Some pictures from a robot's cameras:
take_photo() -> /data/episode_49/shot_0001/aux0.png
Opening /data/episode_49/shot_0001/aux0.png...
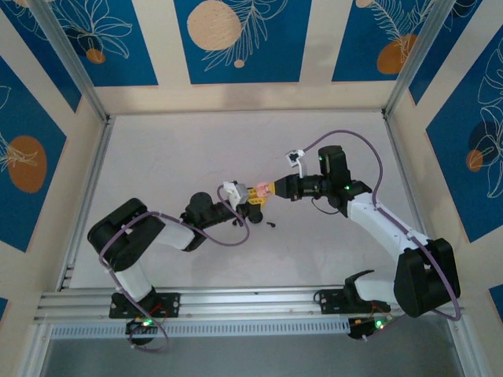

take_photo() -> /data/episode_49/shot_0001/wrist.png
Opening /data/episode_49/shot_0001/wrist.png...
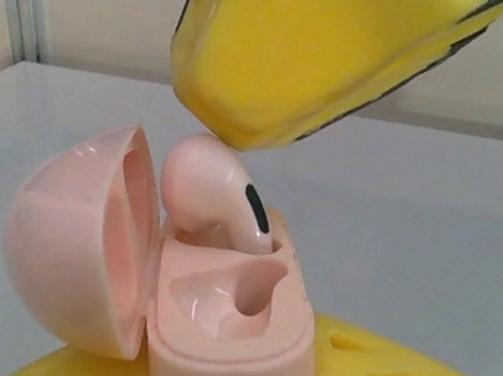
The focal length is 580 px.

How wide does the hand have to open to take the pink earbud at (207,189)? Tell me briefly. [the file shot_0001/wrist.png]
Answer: roughly 0.5 in
